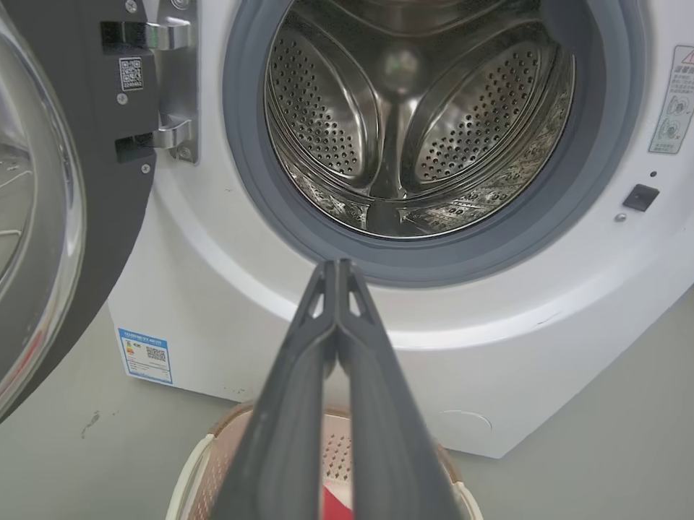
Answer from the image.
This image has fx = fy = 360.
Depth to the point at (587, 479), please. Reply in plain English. Roughly 612 millimetres from the viewpoint.
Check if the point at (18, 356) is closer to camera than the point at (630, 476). Yes
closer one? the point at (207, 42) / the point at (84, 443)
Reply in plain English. The point at (207, 42) is nearer the lens.
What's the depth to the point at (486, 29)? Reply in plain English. 566 millimetres from the camera.
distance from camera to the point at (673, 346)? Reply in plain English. I'd estimate 949 millimetres.
